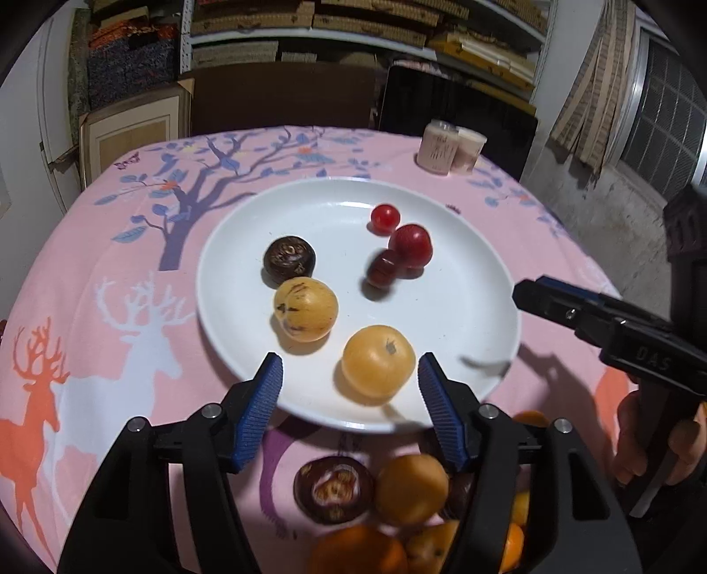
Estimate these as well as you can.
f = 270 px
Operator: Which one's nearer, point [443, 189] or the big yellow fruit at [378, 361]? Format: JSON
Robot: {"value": "big yellow fruit at [378, 361]"}
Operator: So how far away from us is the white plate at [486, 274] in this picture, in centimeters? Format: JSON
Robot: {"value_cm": 23.3}
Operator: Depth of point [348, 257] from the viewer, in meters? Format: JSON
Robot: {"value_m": 0.241}
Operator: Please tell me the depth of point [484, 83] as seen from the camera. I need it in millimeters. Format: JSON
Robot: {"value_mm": 1026}
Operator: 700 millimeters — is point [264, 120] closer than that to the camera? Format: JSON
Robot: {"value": false}
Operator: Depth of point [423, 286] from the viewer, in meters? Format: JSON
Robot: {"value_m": 0.232}
